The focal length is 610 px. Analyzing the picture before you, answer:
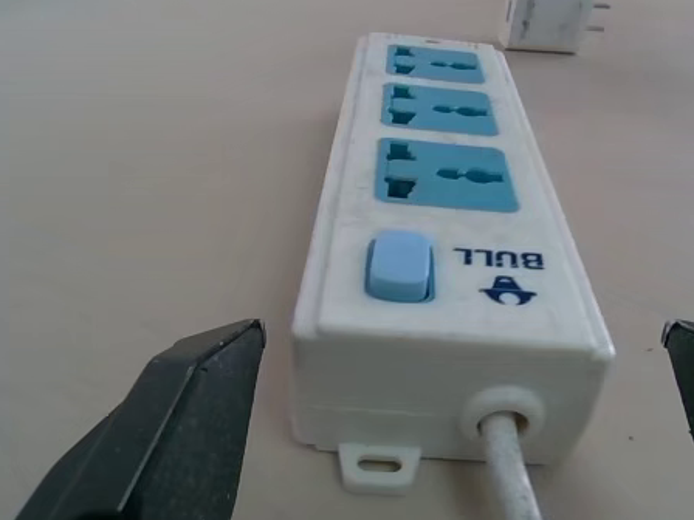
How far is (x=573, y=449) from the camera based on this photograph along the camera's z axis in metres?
0.117

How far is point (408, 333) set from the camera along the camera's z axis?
0.344 ft

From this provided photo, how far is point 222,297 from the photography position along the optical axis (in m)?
0.161

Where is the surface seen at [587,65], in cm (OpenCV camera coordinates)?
(12.9, -10.5, 32.2)

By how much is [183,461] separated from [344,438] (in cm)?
5.7

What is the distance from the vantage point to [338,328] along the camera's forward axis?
10.6cm

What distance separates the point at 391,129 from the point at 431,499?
102 mm

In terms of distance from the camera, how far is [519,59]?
323 mm

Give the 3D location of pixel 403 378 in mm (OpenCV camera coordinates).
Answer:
(10, 22, 110)

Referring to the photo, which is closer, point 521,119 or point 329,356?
point 329,356

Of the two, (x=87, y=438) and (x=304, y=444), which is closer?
(x=87, y=438)

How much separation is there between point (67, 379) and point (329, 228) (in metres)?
0.065

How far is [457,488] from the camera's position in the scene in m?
0.117

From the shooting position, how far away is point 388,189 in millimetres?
149

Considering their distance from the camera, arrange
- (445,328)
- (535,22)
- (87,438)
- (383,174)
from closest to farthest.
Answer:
1. (87,438)
2. (445,328)
3. (383,174)
4. (535,22)

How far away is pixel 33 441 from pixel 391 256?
7.8 centimetres

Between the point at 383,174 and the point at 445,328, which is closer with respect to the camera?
the point at 445,328

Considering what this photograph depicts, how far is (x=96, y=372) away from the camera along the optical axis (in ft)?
0.449

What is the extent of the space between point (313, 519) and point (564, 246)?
0.075m

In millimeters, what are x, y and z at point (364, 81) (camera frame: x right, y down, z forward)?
(6, -58, 201)

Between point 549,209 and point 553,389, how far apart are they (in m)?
0.051

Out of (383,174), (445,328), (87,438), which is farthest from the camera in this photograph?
(383,174)

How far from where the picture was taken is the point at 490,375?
0.353 ft
